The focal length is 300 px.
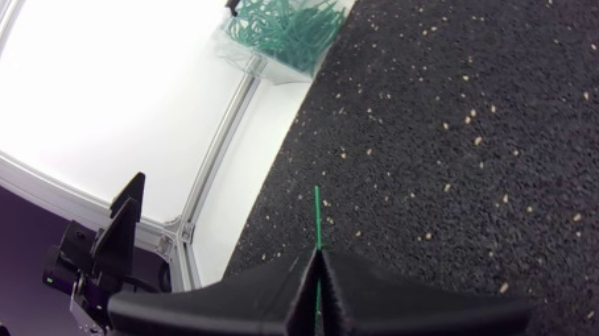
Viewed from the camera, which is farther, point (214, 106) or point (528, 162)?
point (214, 106)

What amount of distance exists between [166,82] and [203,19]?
189 millimetres

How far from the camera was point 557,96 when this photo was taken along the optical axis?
129mm

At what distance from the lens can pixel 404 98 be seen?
0.252 m

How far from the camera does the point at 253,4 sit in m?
0.364

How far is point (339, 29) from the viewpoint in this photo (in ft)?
1.413

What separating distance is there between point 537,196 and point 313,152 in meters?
0.254

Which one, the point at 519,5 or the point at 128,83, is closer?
the point at 519,5

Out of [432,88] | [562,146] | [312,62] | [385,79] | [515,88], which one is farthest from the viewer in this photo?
[312,62]

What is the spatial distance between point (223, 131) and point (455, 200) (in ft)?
2.142

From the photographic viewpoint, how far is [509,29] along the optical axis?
0.564 ft

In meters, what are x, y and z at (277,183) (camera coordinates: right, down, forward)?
(-0.029, 0.021, 0.398)

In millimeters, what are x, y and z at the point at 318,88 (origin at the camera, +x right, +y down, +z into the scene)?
(26, -110, 407)

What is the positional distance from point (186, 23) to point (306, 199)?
61.4 cm

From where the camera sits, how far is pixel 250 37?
0.381 m

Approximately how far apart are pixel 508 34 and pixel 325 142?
0.732 feet

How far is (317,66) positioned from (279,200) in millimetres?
213

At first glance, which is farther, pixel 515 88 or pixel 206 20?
pixel 206 20

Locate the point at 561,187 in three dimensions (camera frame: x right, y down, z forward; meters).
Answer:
(0.139, 0.010, 0.115)

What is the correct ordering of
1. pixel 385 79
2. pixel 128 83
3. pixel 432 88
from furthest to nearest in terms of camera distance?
1. pixel 128 83
2. pixel 385 79
3. pixel 432 88

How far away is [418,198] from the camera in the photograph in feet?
0.660

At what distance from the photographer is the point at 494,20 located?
0.187 meters

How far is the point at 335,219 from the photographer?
27.0 cm
